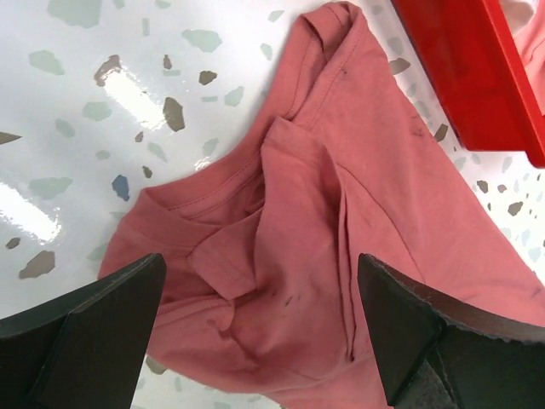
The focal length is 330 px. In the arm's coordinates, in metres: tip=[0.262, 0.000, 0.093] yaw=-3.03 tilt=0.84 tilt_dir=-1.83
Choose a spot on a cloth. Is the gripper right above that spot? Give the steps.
Cloth: at (337, 175)
Going straight down, the gripper lands at: (222, 237)
Gap right in the picture ≈ 0.079 m
Gap up in the picture ≈ 0.040 m
Picture right, in the arm's axes = (cos(yaw), sin(yaw)) = (cos(-3.03), sin(-3.03)) = (-0.994, -0.111)
Picture up, in the arm's axes = (-sin(yaw), cos(yaw)) = (0.111, -0.994)
Move = gap right · picture right + gap up · picture up = 0.079 · (-0.994, -0.111) + 0.040 · (0.111, -0.994) = (-0.074, -0.049) m
New position = tip + move = (0.262, 0.000) + (-0.074, -0.049) = (0.188, -0.049) m
Distance to move = √((-0.074)² + (-0.049)²) = 0.089 m
Lined up (within 0.02 m)? 0.089 ≥ 0.02, so no
